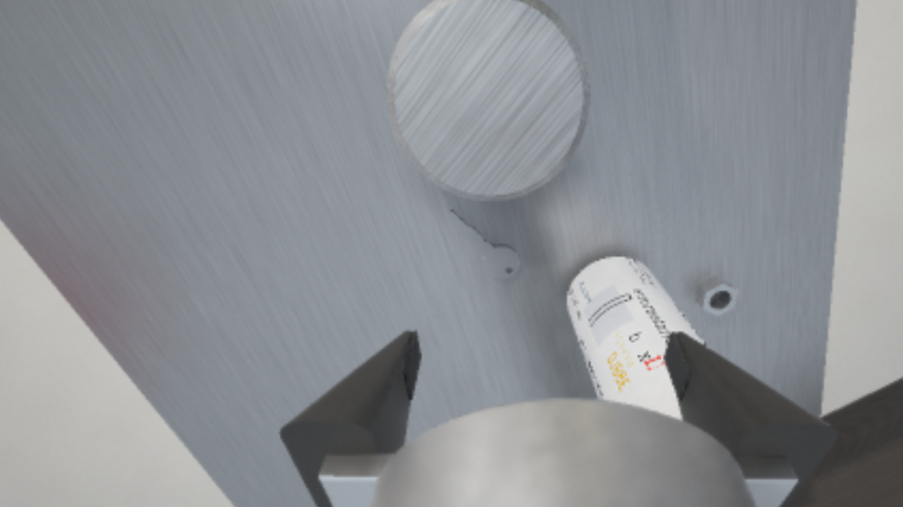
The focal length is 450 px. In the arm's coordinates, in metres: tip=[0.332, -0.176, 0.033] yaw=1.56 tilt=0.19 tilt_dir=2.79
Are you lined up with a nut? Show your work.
Nut: pixel (720, 300)
Going straight down, the gripper lands at: (515, 217)
Gap right in the picture: about 0.124 m
Gap up in the picture: about -0.055 m
Picture right, in the arm's axes = (cos(yaw), sin(yaw)) = (cos(1.56), sin(1.56)) = (0.011, 1.000)
Picture up, in the arm's axes = (-sin(yaw), cos(yaw)) = (-1.000, 0.011)
Move = gap right * picture right + gap up * picture up = 0.124 * (0.011, 1.000) + (-0.055) * (-1.000, 0.011) = (0.056, 0.123) m
Target = tip + move = (0.332, -0.176) + (0.056, 0.123) = (0.388, -0.053) m
Length of the move = sqrt(0.056^2 + 0.123^2) = 0.135 m
Lined up (within 0.02 m)? 0.135 >= 0.02, so no
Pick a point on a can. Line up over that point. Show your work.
Can: pixel (488, 93)
Going straight down, the gripper lands at: (515, 217)
Gap right in the picture: about -0.014 m
Gap up in the picture: about 0.067 m
Picture right, in the arm's axes = (cos(yaw), sin(yaw)) = (cos(1.56), sin(1.56)) = (0.011, 1.000)
Picture up, in the arm's axes = (-sin(yaw), cos(yaw)) = (-1.000, 0.011)
Move = gap right * picture right + gap up * picture up = -0.014 * (0.011, 1.000) + 0.067 * (-1.000, 0.011) = (-0.067, -0.013) m
Target = tip + move = (0.332, -0.176) + (-0.067, -0.013) = (0.265, -0.189) m
Length of the move = sqrt((-0.067)^2 + (-0.013)^2) = 0.068 m
Lined up before the move (within 0.02 m)? 0.068 >= 0.02, so no
